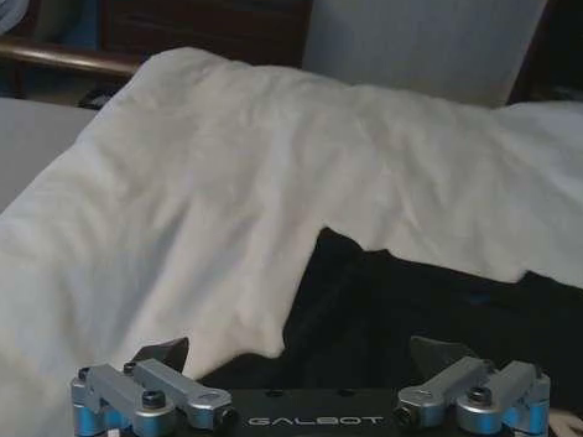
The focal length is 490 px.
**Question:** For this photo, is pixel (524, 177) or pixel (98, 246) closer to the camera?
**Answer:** pixel (98, 246)

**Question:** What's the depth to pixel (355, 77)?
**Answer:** roughly 3.37m

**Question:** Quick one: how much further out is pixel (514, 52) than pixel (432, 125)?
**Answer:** roughly 2.26m

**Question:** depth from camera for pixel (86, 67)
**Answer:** roughly 1.36m

